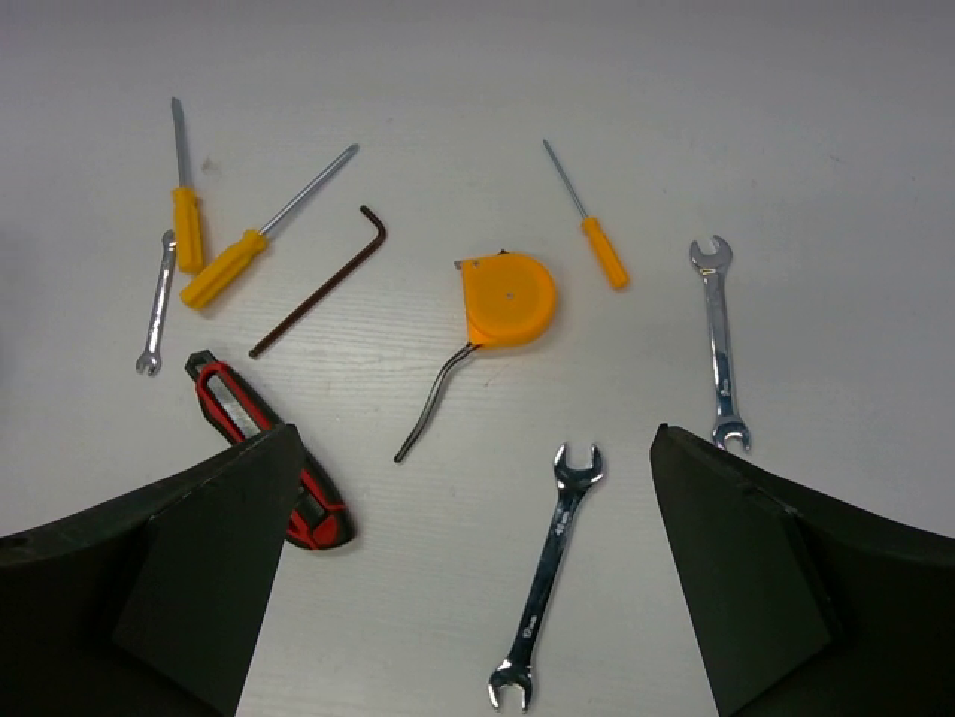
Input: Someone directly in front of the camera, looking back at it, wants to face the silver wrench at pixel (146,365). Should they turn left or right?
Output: Right
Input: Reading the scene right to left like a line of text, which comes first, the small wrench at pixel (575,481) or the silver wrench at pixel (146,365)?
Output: The small wrench
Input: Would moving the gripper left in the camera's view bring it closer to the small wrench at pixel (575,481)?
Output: No
